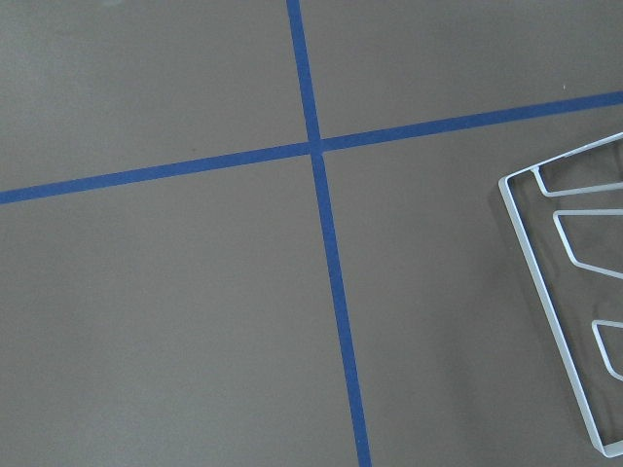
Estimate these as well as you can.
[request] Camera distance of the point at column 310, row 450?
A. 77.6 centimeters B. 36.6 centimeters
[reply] B
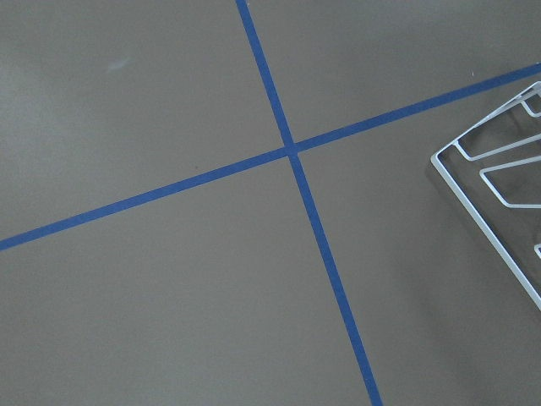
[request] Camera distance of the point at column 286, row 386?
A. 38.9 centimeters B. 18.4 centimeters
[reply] A
